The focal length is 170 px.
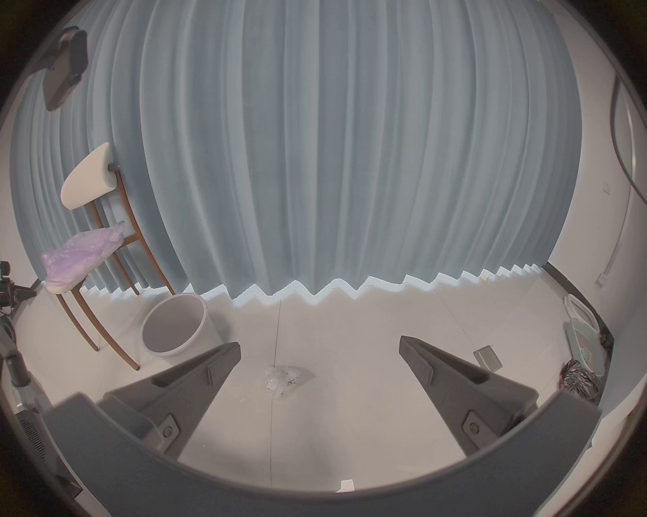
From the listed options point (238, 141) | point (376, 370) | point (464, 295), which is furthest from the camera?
point (464, 295)

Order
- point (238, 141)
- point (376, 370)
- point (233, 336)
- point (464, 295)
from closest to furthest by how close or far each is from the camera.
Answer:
point (238, 141) → point (376, 370) → point (233, 336) → point (464, 295)

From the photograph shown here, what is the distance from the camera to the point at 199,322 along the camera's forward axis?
1.698 feet

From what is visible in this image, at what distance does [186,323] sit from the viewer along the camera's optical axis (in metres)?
0.49

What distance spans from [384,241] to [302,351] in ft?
1.77

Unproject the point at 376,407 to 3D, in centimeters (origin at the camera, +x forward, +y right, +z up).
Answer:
(40.6, 15.7, -43.5)

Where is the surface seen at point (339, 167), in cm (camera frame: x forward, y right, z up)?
(52.2, 5.4, 30.0)

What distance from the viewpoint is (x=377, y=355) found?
21.69 inches

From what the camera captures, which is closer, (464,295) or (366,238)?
(366,238)

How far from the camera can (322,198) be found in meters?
0.56

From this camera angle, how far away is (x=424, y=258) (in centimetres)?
73.7

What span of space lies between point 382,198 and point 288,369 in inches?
25.84

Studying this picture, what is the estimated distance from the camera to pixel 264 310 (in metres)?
0.72

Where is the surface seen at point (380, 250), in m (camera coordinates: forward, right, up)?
(0.730, 0.248, 0.041)

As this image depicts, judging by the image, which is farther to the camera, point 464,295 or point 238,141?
point 464,295

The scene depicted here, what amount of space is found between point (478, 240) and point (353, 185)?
701 millimetres

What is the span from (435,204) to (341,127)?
451mm

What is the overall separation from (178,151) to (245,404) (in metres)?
0.88

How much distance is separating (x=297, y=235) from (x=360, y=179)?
0.30 meters

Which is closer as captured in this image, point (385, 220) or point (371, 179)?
point (371, 179)

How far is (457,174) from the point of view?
1.723 feet

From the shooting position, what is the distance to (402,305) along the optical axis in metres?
0.73

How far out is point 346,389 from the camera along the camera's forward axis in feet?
1.50
